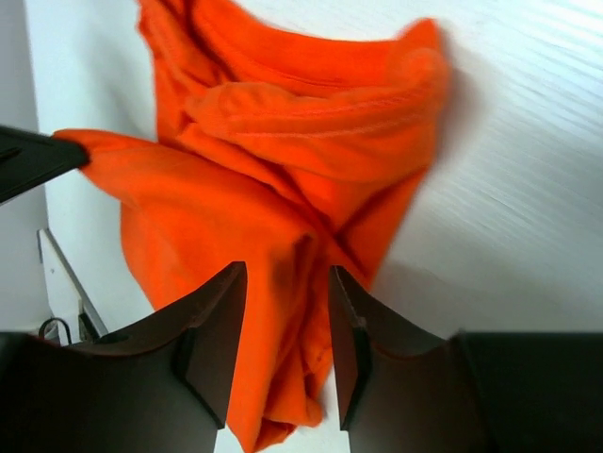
Prompt: Camera-to-spot at column 443, row 179 range?
Response: about 0.149 metres

Prompt: Does the camera see the spot at column 372, row 52 from a shorter distance than the spot at column 428, row 63?
Response: no

Prompt: From the camera, how far is the spot at column 400, row 240?
Response: about 0.170 metres

Prompt: Judging from the image, how far is the spot at column 372, row 52 from the spot at column 60, row 37?
Response: about 0.405 metres

Prompt: Is the spot at column 315, row 270 more remote from the camera than the spot at column 60, row 37?
Response: no

Prompt: I'd like the distance from the camera to the spot at column 208, row 420.
Response: about 0.090 metres

Prompt: distance between the spot at column 315, row 270 and the spot at column 443, row 179?
Response: about 0.078 metres

